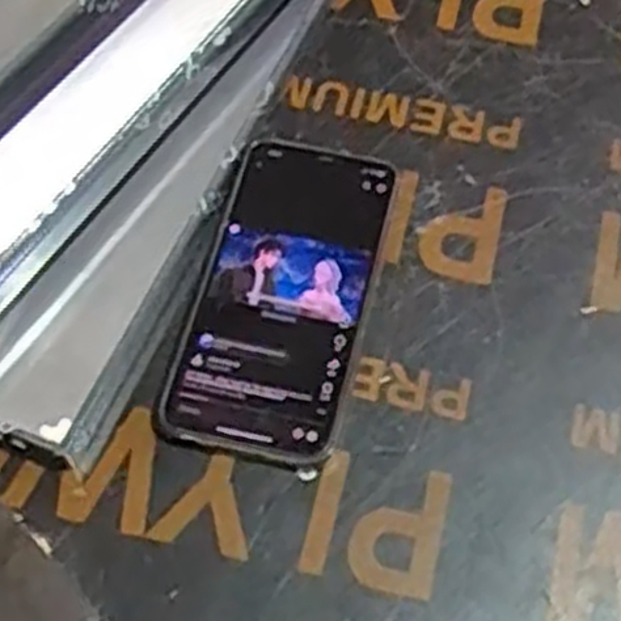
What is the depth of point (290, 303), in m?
0.47
